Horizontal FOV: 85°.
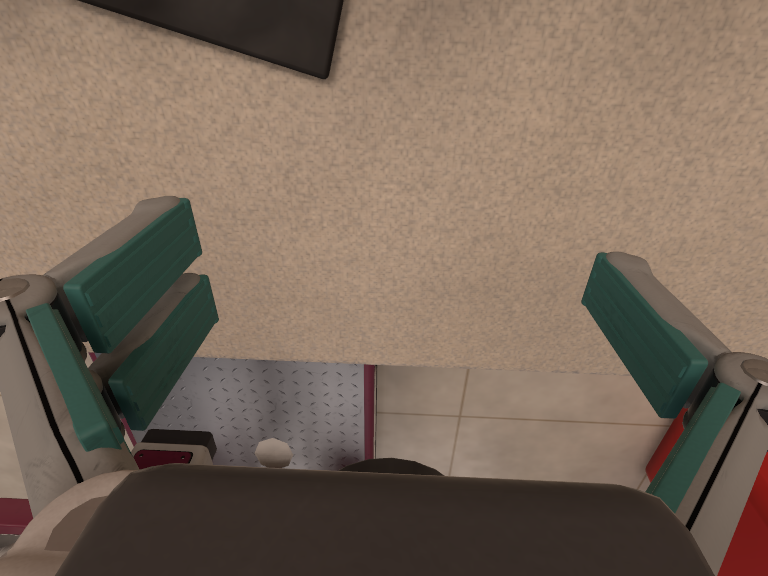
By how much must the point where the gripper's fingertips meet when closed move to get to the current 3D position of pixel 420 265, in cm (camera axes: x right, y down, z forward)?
(2.9, -1.4, 24.0)

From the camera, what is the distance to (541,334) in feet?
1.342

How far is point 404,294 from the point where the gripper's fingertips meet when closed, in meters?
0.258

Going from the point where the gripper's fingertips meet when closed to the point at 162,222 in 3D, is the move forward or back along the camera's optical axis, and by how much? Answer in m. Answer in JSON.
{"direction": "back", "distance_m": 0.024}

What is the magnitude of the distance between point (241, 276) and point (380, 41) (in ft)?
0.746

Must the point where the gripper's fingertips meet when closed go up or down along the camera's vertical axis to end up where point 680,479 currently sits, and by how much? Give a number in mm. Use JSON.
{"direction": "down", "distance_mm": 35}

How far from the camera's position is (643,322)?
10.2 centimetres

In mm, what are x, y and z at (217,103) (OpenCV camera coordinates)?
(-121, -134, 306)

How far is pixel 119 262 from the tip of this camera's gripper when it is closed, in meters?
0.074

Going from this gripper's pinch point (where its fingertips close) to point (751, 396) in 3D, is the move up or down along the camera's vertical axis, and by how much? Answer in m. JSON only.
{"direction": "down", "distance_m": 0.026}

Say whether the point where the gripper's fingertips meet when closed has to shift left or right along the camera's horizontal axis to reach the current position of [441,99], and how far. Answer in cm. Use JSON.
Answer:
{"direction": "right", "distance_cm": 3.7}

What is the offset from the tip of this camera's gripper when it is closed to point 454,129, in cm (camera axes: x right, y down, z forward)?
(4.8, -11.1, 17.6)

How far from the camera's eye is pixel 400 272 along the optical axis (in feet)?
1.238

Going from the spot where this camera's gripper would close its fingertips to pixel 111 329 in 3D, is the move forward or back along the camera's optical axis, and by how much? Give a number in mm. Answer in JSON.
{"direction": "back", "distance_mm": 41}

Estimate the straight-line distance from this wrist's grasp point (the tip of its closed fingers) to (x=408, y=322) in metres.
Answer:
0.279

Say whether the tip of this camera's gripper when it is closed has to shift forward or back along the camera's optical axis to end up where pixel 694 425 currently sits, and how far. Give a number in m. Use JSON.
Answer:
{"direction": "back", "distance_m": 0.060}

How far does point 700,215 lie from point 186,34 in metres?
0.404

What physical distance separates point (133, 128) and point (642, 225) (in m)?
0.409

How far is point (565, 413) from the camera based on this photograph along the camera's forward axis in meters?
1.158

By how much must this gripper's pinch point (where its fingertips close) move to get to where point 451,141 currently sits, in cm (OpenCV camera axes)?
(4.7, -10.4, 18.1)
